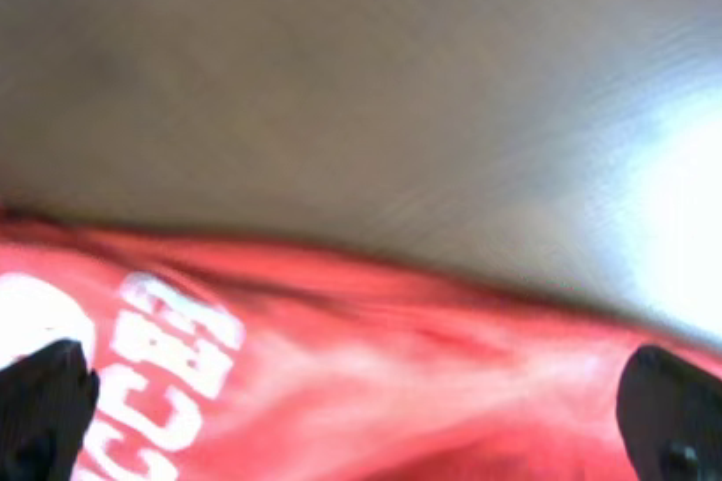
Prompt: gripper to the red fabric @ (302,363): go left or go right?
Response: Pretty sure it's left.

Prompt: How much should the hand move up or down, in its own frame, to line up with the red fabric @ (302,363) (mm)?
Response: It's 145 mm down in the gripper's frame.

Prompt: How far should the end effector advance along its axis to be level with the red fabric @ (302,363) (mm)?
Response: Still 152 mm.

